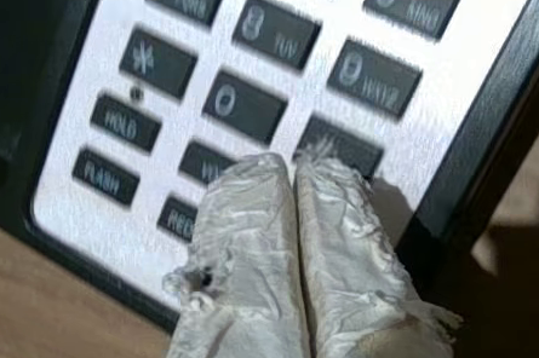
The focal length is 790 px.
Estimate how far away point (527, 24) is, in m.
0.125
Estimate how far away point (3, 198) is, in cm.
16.9
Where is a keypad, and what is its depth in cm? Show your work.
Location: (280, 18)
Edges: (240, 17), (310, 47)
Apparent size = √((310 − 240)² + (47 − 17)²) = 76 px
Physical size ≈ 1.4 cm
Distance from the camera = focal length × physical size / apparent size = 790 × 1.4 / 76 = 14.6 cm
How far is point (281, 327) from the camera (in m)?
0.088
